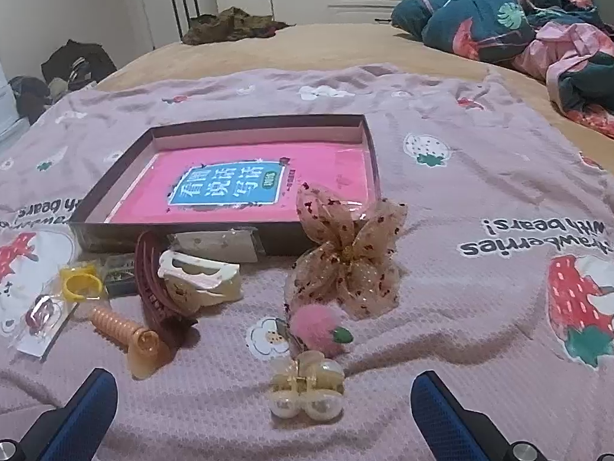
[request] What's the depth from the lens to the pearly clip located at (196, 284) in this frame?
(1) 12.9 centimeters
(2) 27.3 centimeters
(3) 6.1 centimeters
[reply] 2
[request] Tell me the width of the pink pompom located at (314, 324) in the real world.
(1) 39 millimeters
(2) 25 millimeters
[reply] 1
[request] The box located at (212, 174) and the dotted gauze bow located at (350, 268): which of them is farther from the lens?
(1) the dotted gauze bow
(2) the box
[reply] 2
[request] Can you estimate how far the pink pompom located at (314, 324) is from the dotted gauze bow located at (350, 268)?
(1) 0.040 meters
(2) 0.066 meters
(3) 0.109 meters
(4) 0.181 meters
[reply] 2
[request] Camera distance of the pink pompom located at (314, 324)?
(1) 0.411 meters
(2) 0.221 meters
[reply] 2
